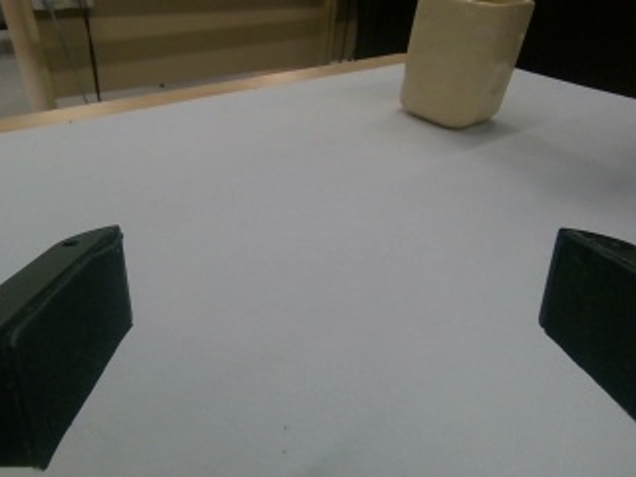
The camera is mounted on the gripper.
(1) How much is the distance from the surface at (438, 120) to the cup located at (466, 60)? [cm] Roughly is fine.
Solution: About 6 cm.
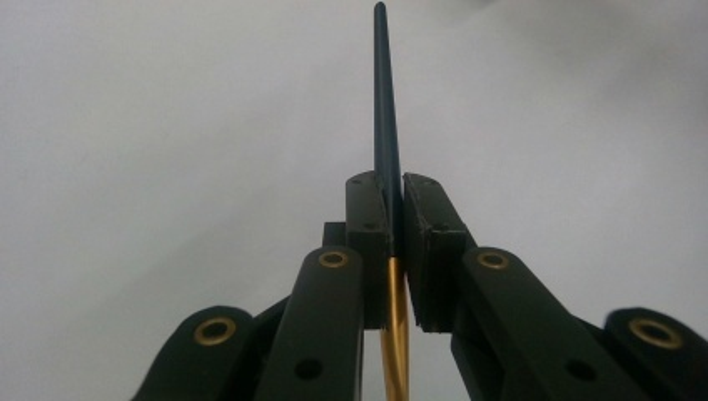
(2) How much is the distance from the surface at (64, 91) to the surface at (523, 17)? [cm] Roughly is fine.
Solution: About 31 cm.
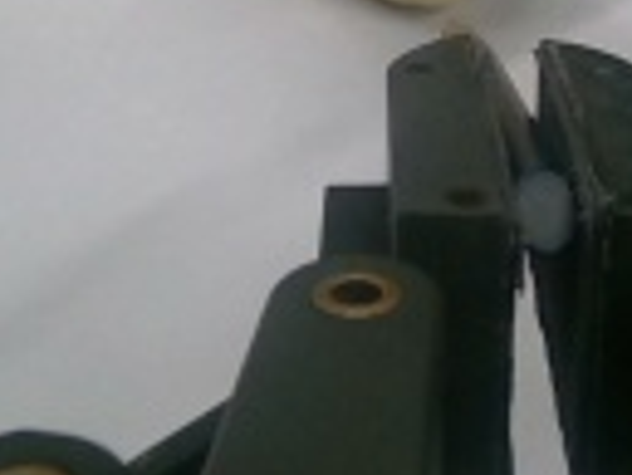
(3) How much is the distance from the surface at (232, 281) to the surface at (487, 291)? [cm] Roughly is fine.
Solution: About 18 cm.
